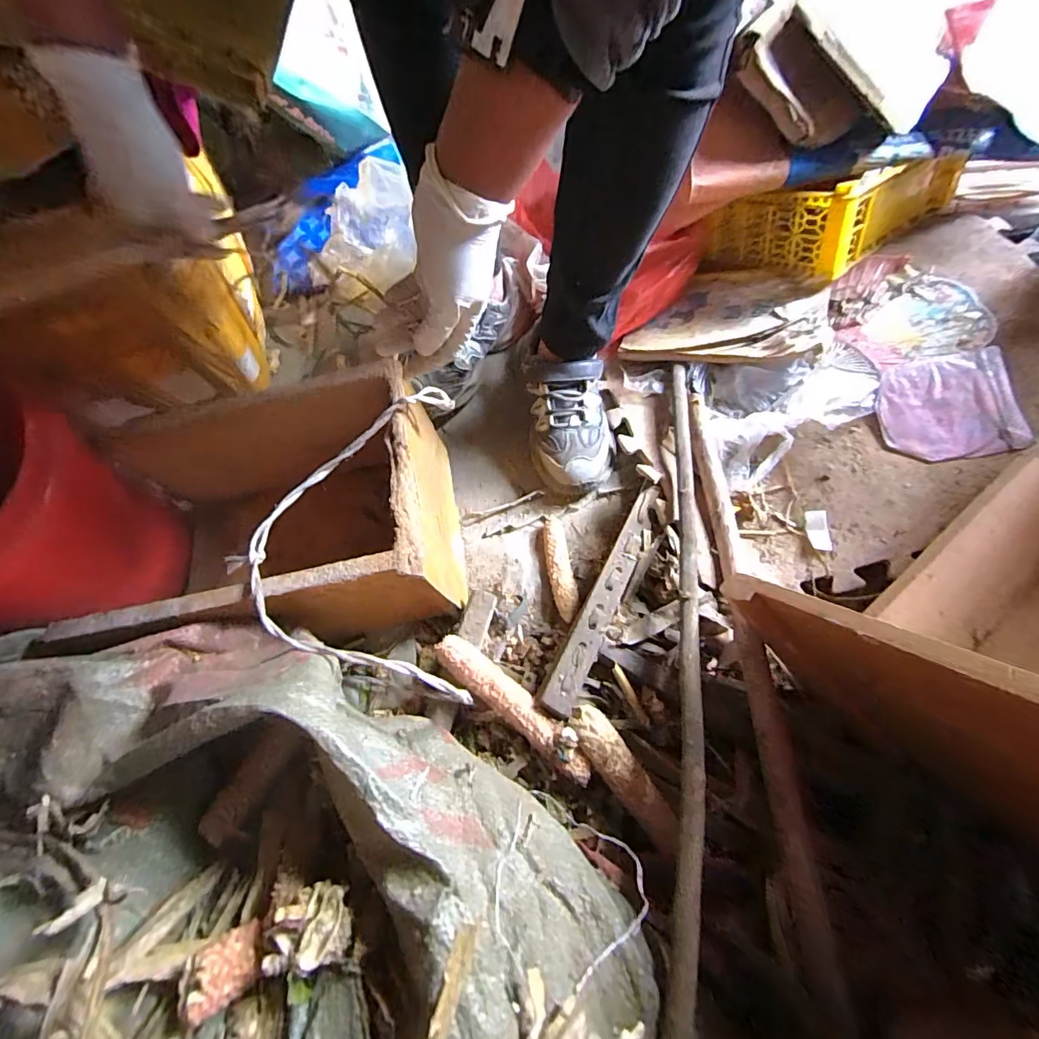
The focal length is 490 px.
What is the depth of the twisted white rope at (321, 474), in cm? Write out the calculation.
Edges: (436, 388), (436, 693)
Actual span: about 26.3 cm
Span in pixels = 693 - 388 = 305 px
Distance from the camera = focal length * actual span / span in pixels = 490 * 26.3 / 305 = 42.3 cm
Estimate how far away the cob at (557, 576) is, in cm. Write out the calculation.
Edges: (546, 517), (570, 623)
Actual span: about 12.9 cm
Span in pixels = sqrt((570 - 546)^2 + (623 - 517)^2) = 109 px
Distance from the camera = focal length * actual span / span in pixels = 490 * 12.9 / 109 = 58.0 cm
